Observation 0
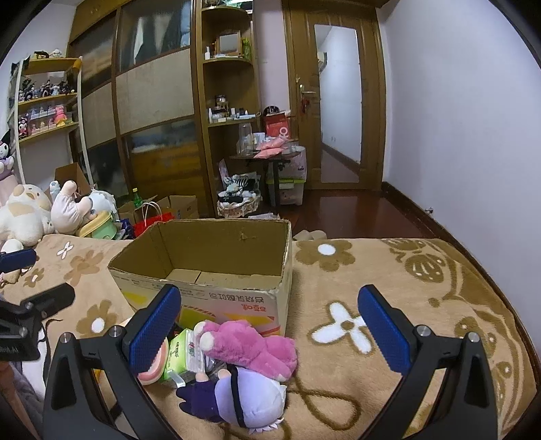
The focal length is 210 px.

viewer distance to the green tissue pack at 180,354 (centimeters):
17
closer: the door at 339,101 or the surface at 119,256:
surface at 119,256
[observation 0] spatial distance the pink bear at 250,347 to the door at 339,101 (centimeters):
201
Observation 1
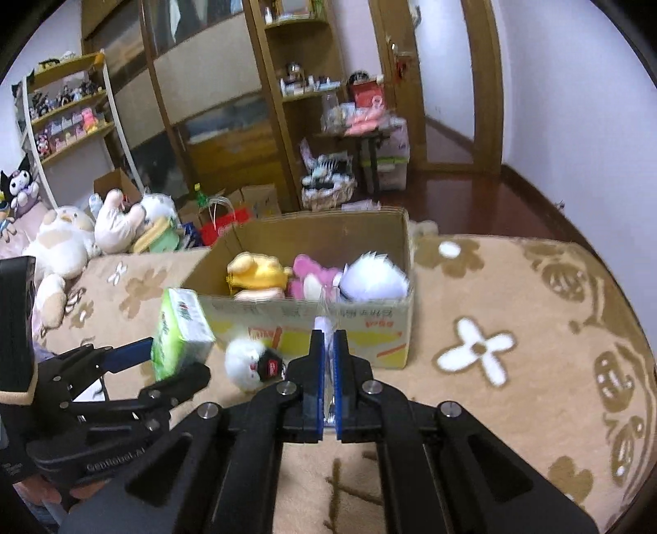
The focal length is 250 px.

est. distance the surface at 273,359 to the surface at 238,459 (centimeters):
22
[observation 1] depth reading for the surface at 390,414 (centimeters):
6
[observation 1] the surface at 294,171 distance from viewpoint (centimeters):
129
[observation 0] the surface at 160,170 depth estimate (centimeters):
140
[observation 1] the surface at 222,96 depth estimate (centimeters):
101
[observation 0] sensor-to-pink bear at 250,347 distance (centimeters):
17
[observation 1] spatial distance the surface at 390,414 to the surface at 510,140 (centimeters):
219
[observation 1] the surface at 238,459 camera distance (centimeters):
5
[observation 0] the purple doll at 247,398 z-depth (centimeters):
13
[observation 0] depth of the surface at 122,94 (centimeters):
103
